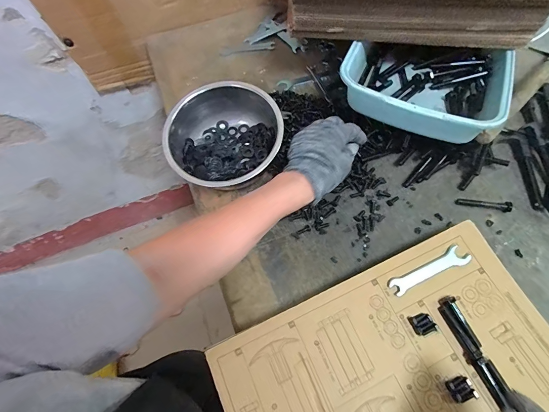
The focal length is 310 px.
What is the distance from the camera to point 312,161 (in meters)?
0.392

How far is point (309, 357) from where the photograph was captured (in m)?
0.353

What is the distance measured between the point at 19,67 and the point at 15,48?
42 mm

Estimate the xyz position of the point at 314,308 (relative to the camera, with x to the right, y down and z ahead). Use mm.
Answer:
(50, 124, 373)

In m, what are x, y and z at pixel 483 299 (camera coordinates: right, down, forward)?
(0.261, 0.116, 0.364)

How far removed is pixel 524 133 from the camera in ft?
1.588

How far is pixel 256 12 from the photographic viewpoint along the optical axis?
2.293 ft

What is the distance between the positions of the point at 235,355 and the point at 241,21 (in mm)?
660

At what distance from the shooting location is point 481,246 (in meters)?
0.390

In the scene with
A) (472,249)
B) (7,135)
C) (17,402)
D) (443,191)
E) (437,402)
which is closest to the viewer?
(17,402)

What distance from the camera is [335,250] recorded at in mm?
437

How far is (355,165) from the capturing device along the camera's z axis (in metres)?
0.483

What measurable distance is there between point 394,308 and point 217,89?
402 mm

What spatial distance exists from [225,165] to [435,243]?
0.319 m

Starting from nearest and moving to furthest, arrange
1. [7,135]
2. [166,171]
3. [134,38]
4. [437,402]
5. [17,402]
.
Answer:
[17,402] < [437,402] < [134,38] < [7,135] < [166,171]

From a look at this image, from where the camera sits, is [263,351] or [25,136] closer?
[263,351]

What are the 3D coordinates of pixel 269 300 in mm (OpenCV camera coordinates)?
(-4, 126, 413)

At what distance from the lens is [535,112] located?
1.710 ft

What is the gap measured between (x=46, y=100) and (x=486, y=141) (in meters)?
0.881

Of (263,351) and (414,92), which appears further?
(414,92)

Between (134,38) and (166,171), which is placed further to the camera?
(166,171)

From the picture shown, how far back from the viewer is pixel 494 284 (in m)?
0.371

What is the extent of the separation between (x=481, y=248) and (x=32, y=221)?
123.2 cm
